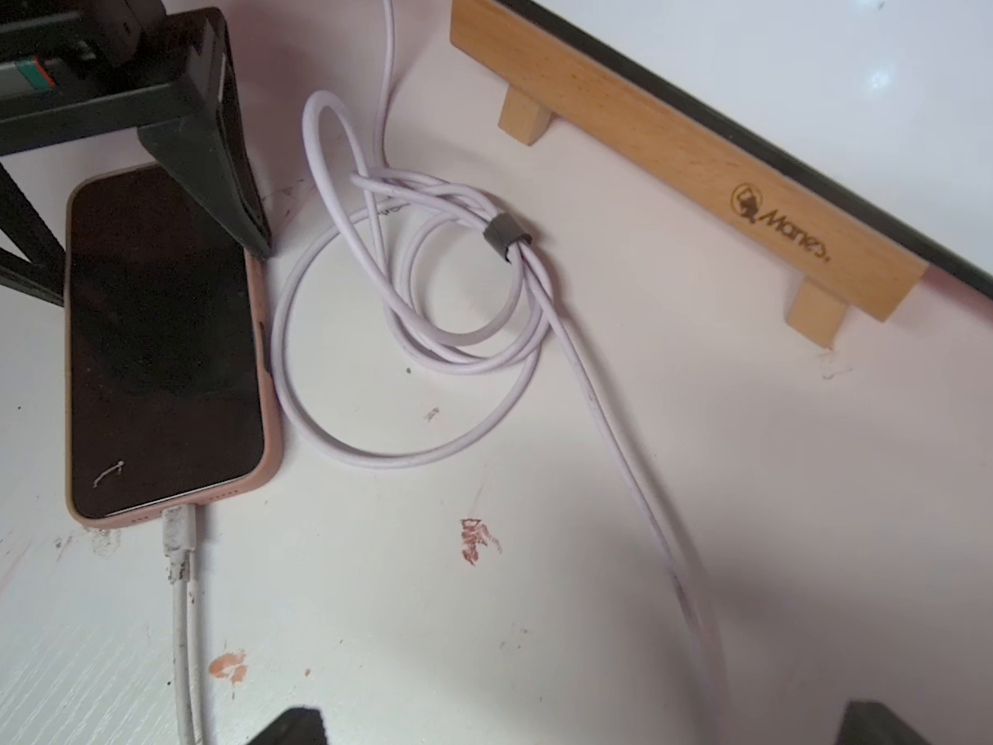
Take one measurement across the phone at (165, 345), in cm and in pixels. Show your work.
Actual size ≈ 8.0 cm
Edges: (66, 347), (265, 343)
Size in the image = √((265 − 66)² + (347 − 343)²) = 199 px
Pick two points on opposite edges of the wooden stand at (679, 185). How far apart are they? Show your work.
Actual size ≈ 17.0 cm
Edges: (485, 66), (889, 314)
Size in the image = √((889 − 485)² + (314 − 66)²) = 474 px
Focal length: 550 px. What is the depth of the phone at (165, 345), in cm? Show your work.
Distance = focal length × actual size / size in the image = 550 × 8.0 / 199 = 22.1 cm
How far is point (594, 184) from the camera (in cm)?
25.2
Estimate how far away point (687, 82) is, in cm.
19.2
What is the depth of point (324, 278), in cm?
24.1
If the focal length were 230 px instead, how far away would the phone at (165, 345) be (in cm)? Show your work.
Distance = focal length × actual size / size in the image = 230 × 8.0 / 199 = 9.2 cm
